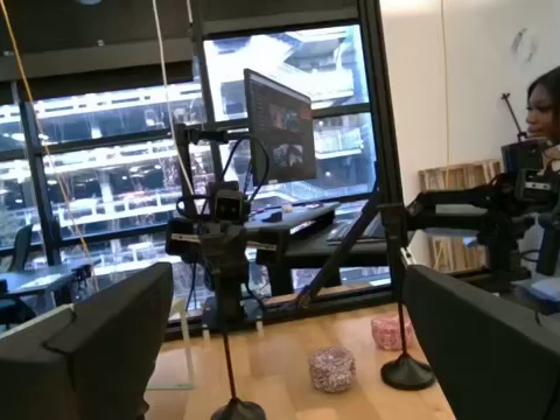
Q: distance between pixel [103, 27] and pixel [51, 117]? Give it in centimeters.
Around 90 centimeters.
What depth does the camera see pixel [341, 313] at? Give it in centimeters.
Around 79 centimeters.
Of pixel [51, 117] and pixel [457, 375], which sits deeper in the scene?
Pixel [51, 117].
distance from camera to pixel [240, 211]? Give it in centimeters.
Around 65 centimeters.
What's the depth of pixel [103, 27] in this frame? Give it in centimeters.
Around 306 centimeters.
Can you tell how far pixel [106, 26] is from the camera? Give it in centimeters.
Around 306 centimeters.
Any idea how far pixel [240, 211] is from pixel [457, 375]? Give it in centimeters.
Around 58 centimeters.
